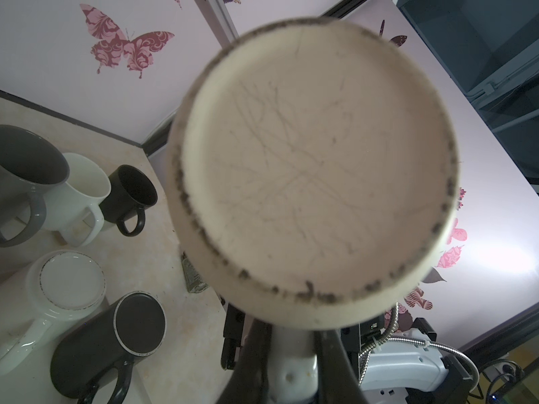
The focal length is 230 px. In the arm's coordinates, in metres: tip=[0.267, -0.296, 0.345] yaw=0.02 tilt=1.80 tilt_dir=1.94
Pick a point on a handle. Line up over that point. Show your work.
Handle: pixel (293, 367)
Spot straight below the gripper: below the picture
Offset right in the picture ~ -0.004 m
Offset up in the picture ~ -0.028 m, ignoring height (the point only appears above the landing spot because of the viewpoint)
Picture right, in the arm's axes = (cos(yaw), sin(yaw)) = (cos(0.02), sin(0.02)) = (1.000, 0.020)
Picture up, in the arm's axes = (-sin(yaw), cos(yaw)) = (-0.020, 1.000)
Move = offset right * picture right + offset up * picture up = -0.004 * (1.000, 0.020) + (-0.028) * (-0.020, 1.000) = (-0.003, -0.028) m
Target = tip + move = (0.267, -0.296) + (-0.003, -0.028) = (0.264, -0.324) m
Distance to move = sqrt((-0.003)**2 + (-0.028)**2) = 0.028 m
Already lined up (within 0.02 m)? 0.028 >= 0.02, so no
